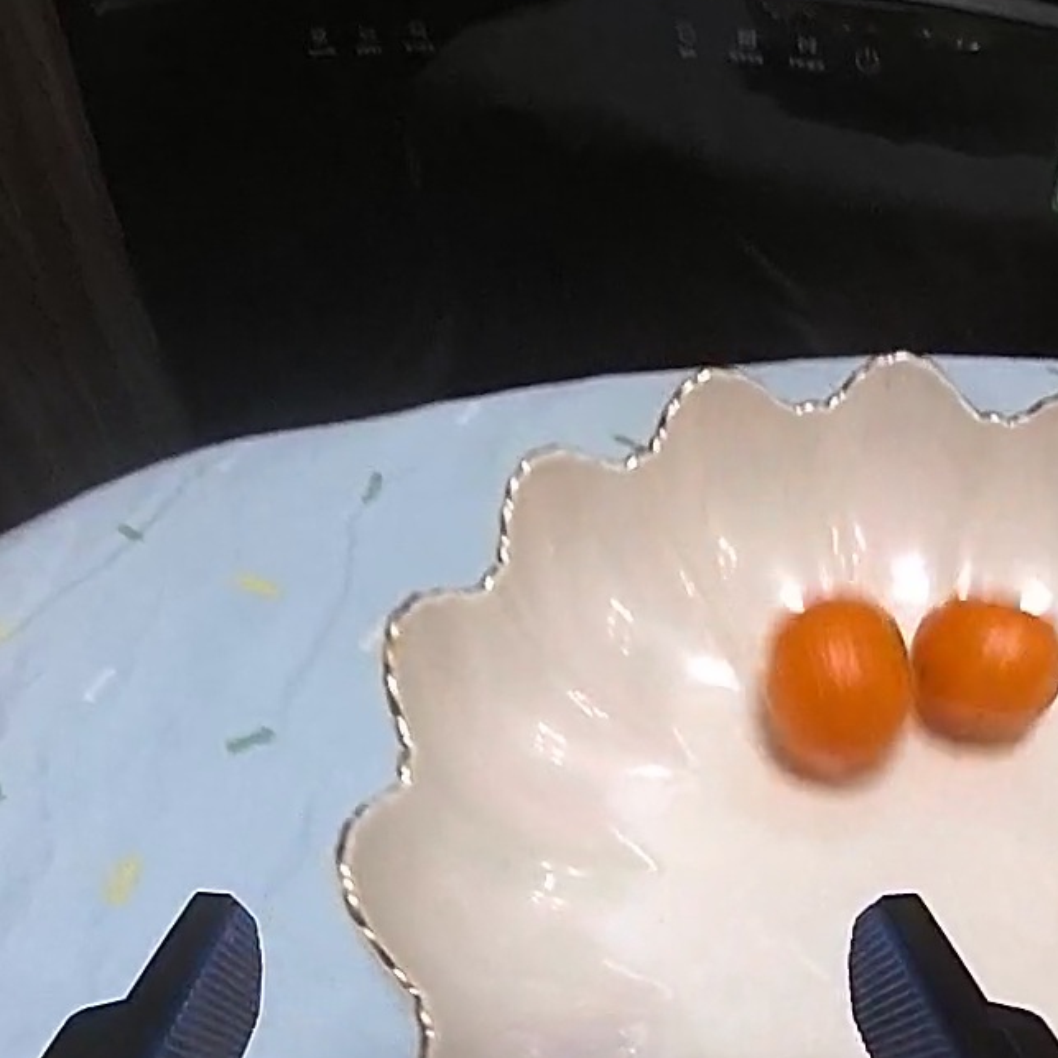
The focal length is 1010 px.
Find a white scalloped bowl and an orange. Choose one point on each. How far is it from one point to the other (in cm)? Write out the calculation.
White scalloped bowl: pixel (607, 897), depth ≈ 25.1 cm
Orange: pixel (835, 667), depth ≈ 25.2 cm
Difference across the image ≈ 8.2 cm
Depth difference = 25.2 - 25.1 = 0.1 cm
Total distance = sqrt(difference across the image^2 + depth difference^2) = sqrt(8.2^2 + 0.1^2) = 8.2 cm
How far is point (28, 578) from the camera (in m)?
0.342
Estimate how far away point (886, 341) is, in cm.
49.4
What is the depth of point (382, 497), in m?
0.360
